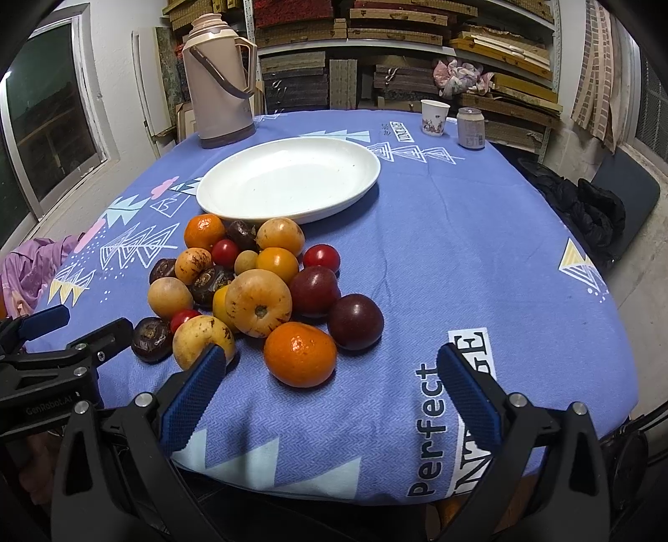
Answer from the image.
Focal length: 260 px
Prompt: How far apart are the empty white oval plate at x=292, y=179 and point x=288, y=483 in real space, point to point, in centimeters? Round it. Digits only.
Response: 36

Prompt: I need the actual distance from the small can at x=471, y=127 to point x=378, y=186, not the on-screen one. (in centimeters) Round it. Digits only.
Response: 31

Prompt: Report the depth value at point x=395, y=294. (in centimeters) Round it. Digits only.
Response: 22

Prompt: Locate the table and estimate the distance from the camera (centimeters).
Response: x=480, y=234, 27 cm

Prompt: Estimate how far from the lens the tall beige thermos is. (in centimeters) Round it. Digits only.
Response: 42

